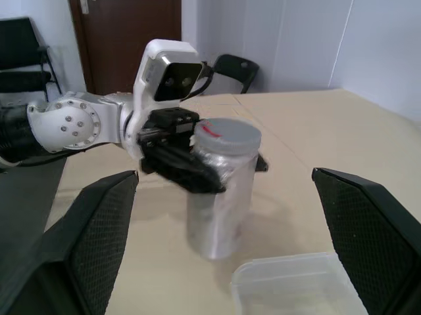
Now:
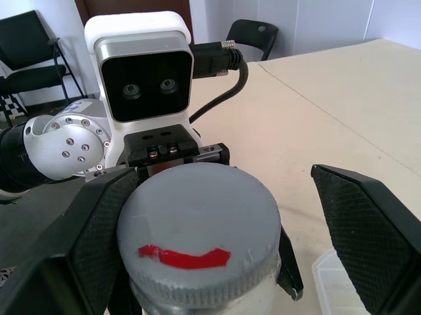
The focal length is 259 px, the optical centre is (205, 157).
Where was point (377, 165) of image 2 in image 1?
hidden
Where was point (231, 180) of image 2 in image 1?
moved
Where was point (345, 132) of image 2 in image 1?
[298, 161]
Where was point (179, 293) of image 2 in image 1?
moved
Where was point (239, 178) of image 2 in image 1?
moved
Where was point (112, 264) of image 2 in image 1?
on the gripper
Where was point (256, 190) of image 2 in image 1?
moved
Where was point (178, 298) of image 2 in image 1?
moved
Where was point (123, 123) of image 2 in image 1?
moved
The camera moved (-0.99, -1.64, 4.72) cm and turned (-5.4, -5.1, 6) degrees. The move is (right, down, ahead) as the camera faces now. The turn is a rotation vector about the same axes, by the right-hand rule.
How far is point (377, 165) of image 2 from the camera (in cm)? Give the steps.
Match in image 1: hidden, so can't triangulate
Estimated depth ≈ 31.9 cm
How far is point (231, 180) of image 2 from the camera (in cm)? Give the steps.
Match in image 1: it moved, so can't triangulate
Estimated depth ≈ 8.7 cm
